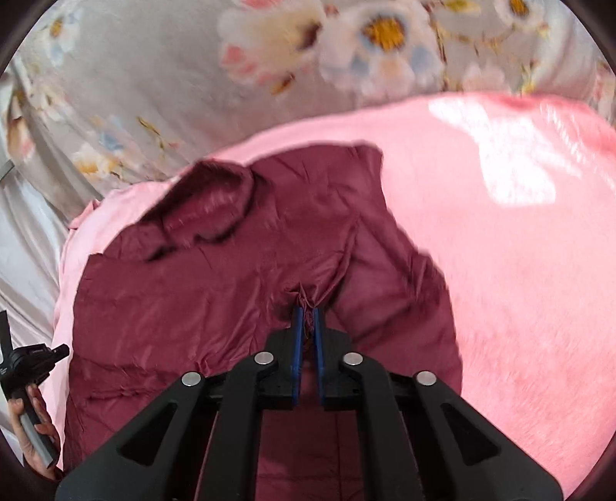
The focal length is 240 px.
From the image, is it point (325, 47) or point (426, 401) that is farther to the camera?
point (325, 47)

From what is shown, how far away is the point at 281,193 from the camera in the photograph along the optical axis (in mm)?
254

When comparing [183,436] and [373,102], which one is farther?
[373,102]

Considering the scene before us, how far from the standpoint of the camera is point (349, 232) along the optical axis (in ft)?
0.570

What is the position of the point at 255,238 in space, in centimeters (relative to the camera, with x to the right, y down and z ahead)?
(-5.2, -1.1, 23.2)

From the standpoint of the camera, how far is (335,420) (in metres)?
0.114

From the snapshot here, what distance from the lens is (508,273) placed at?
0.144 meters

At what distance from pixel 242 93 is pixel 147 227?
28.1 cm

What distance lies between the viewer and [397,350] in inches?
5.02

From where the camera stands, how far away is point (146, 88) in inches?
10.90

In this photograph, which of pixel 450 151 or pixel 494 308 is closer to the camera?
pixel 494 308

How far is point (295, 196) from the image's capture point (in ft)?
0.759

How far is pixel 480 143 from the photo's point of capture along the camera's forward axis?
0.789 ft

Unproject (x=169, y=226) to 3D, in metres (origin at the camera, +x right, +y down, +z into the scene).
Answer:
(-0.232, -0.040, 0.349)

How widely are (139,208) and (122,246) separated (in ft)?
0.449

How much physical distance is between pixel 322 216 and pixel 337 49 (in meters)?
0.294

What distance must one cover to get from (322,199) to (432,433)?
189 mm
